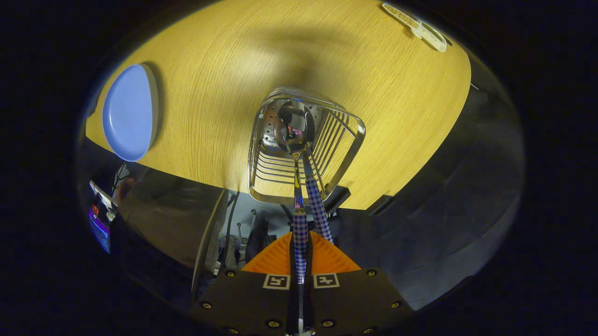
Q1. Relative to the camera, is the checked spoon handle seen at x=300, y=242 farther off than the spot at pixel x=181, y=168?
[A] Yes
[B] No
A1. [B] No

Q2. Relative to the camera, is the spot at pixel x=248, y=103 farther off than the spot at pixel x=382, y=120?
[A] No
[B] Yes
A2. [A] No

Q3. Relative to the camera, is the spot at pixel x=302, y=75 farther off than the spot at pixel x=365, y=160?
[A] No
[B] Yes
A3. [A] No

